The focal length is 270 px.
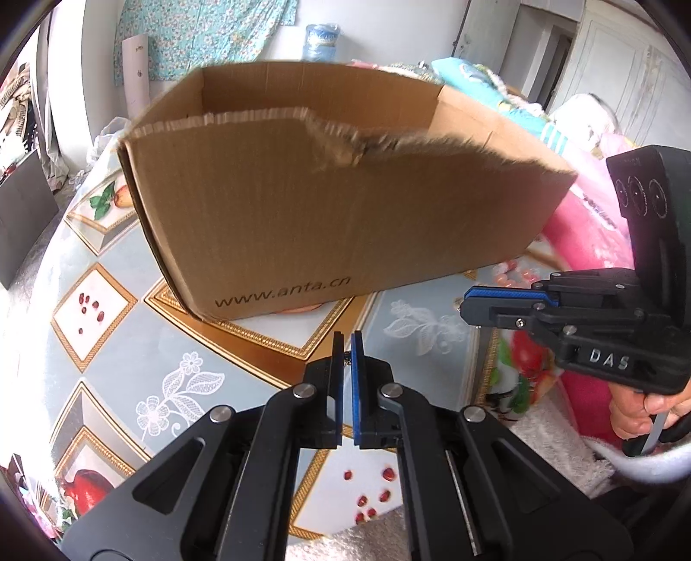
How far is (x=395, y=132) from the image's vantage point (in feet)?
1.022

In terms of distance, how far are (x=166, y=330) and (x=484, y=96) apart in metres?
0.895

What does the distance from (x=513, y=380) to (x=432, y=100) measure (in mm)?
335

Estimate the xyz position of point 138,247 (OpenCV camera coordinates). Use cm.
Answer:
(-16.5, -2.1, 16.1)

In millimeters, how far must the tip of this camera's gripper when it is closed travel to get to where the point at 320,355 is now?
21

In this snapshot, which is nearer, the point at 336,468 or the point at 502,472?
the point at 502,472

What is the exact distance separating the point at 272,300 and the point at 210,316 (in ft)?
0.124

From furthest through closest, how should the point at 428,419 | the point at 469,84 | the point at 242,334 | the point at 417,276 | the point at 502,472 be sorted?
the point at 469,84, the point at 417,276, the point at 242,334, the point at 428,419, the point at 502,472

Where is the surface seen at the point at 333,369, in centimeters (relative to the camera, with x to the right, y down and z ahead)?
(-0.5, 3.4, 9.1)

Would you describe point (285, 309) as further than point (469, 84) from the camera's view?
No

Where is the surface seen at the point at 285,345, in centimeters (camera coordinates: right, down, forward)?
(-3.4, 3.9, 14.2)

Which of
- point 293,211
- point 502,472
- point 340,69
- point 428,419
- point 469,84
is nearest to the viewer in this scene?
point 502,472

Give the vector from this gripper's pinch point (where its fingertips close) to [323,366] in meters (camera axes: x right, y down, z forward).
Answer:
(-0.008, -0.001, -0.037)

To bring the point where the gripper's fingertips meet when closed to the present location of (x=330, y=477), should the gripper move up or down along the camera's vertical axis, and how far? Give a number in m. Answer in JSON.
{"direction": "down", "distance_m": 0.063}

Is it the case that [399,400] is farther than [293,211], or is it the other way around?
[293,211]

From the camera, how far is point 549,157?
17.4 cm

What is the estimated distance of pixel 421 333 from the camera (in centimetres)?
16.3

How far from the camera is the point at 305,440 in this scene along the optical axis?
6.6cm

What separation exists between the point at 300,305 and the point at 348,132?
10.6 centimetres

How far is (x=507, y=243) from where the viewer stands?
0.195m

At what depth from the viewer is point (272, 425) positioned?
0.201 feet

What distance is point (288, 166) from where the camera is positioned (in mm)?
81

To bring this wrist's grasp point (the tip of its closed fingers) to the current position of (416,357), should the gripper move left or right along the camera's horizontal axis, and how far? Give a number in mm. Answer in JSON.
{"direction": "right", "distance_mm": 42}

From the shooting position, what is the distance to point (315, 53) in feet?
4.591

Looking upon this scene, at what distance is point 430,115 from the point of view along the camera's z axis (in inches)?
11.84

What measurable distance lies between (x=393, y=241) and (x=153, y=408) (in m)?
0.160

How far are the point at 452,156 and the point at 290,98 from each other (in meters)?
0.221
